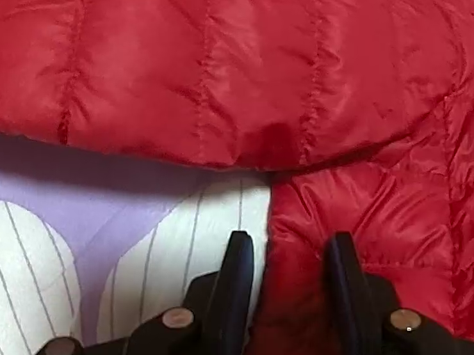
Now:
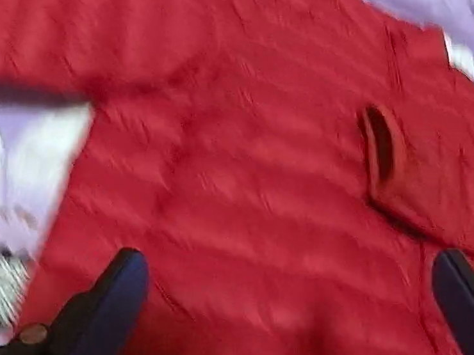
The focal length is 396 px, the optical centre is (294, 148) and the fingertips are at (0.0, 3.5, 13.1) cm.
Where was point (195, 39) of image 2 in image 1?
[440, 52]
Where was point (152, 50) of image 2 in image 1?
[382, 73]
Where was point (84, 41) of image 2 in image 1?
[246, 53]
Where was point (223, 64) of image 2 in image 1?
out of view
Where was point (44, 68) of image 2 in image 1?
[161, 118]
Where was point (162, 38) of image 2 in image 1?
[392, 48]
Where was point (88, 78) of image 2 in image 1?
[263, 137]
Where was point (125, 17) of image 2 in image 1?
[323, 3]
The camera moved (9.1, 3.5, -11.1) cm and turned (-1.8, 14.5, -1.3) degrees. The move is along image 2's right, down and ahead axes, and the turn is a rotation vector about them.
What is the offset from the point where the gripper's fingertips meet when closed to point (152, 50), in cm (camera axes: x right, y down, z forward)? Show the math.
Same point in image 1: (382, 73)
Lens distortion: too large to triangulate
Depth by eye ≈ 24.8 cm
Right of the camera ≈ -9.5 cm
Down from the camera ≈ -6.5 cm
From the fingertips = (right, down, depth) − fingertips = (-9.5, -6.5, 24.8) − (0.0, 3.5, 13.1) = (-9.5, -10.0, 11.7) cm
Would the fingertips close on that exact spot? no
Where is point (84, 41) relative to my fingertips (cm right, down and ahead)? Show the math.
Same point in image 1: (246, 53)
Lens distortion: too large to triangulate
Depth by eye ≈ 21.7 cm
Right of the camera ≈ -13.2 cm
Down from the camera ≈ -6.7 cm
From the fingertips = (right, down, depth) − fingertips = (-13.2, -6.7, 21.7) − (0.0, 3.5, 13.1) = (-13.2, -10.2, 8.6) cm
Would the fingertips close on that exact spot? no
